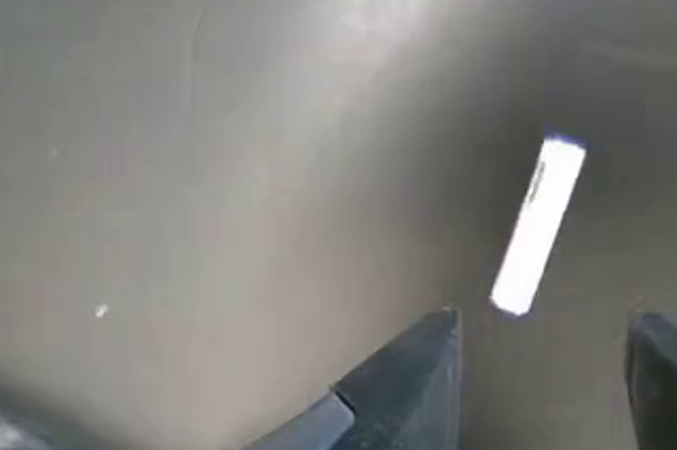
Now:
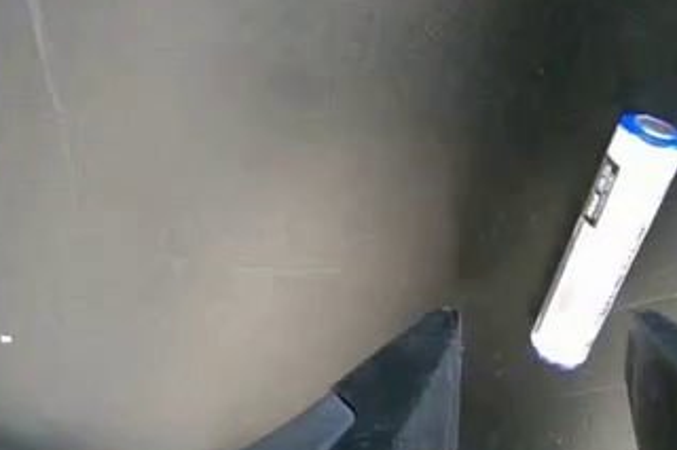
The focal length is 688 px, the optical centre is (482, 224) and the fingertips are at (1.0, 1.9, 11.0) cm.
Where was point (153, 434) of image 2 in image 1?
[198, 418]
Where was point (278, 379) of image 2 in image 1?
[299, 374]
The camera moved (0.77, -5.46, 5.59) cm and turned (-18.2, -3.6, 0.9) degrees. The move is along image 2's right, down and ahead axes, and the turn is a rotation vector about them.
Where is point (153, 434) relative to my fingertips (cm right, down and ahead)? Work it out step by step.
Match in image 1: (198, 418)
Lens distortion: small
With the camera's turn undone = (198, 418) rotated by (18.2, 3.6, -0.9) degrees = (258, 196)
Disparity in y = 196 - 434 = -238 px
Pixels from centre = 196 - 224 = -28 px
Depth = (focal length × move down - pixels from centre × move ahead) / disparity = (688 × (-5.46) - (-28) × 5.59) / (-238) = (-3756.48 - (-156.52)) / (-238) = -3599.96 / (-238) = 15.1 cm
Right of the camera = (x - centre x) × depth / focal length = (153 - 482) × 15.1 / 688 = -7.2 cm
Down from the camera = (y - centre y) × depth / focal length = (434 - 224) × 15.1 / 688 = 4.6 cm
From the fingertips = (right, down, depth) - fingertips = (-7.2, 4.6, 15.1) - (1.0, 1.9, 11.0) = (-8.2, 2.7, 4.1) cm
Is that point where the fingertips would close? no
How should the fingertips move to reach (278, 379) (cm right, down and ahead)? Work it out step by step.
Match in image 1: (299, 374)
Lens distortion: small
With the camera's turn undone = (299, 374) rotated by (18.2, 3.6, -0.9) degrees = (348, 155)
Disparity in y = 155 - 379 = -224 px
Pixels from centre = 155 - 224 = -69 px
Depth = (focal length × move down - pixels from centre × move ahead) / disparity = (688 × (-5.46) - (-69) × 5.59) / (-224) = (-3756.48 - (-385.71)) / (-224) = -3370.77 / (-224) = 15.0 cm
Right of the camera = (x - centre x) × depth / focal length = (278 - 482) × 15.0 / 688 = -4.4 cm
Down from the camera = (y - centre y) × depth / focal length = (379 - 224) × 15.0 / 688 = 3.4 cm
From the fingertips = (right, down, depth) - fingertips = (-4.4, 3.4, 15.0) - (1.0, 1.9, 11.0) = (-5.4, 1.5, 4.0) cm
Is that point where the fingertips would close? no
